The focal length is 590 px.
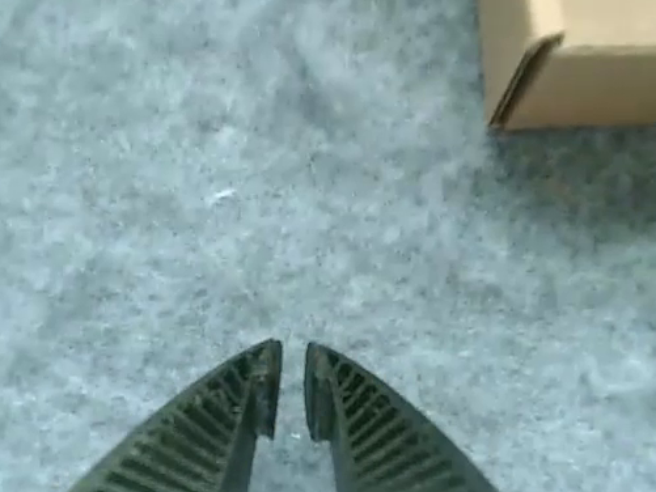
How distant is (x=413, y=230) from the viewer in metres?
0.139

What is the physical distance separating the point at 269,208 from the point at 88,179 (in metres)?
0.046

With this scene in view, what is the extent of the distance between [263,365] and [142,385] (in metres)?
0.040

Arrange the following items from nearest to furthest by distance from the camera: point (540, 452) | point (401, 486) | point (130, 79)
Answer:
point (401, 486) → point (540, 452) → point (130, 79)

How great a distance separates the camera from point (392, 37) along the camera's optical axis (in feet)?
0.481

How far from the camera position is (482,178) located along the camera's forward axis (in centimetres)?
13.9

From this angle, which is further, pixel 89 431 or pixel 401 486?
pixel 89 431

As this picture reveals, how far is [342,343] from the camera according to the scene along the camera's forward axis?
136mm

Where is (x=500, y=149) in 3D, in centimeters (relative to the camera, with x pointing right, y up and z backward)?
(4.1, 2.3, -14.0)

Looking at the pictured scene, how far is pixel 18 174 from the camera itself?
0.489 ft

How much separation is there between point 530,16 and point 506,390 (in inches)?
3.07

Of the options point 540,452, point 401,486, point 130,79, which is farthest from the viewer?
point 130,79

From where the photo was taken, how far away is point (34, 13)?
0.510 ft

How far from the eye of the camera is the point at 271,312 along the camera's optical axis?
138 mm

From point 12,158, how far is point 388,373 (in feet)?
0.351

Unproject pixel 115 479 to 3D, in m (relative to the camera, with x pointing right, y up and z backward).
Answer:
(-0.030, -0.034, -0.085)

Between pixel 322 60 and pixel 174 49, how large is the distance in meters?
0.038

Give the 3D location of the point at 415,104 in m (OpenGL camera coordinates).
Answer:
(0.021, 0.035, -0.144)

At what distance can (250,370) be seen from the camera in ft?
0.377

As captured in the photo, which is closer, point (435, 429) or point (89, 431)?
point (435, 429)

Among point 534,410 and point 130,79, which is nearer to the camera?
point 534,410

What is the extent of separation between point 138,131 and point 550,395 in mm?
116

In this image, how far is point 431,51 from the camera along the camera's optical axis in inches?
5.72
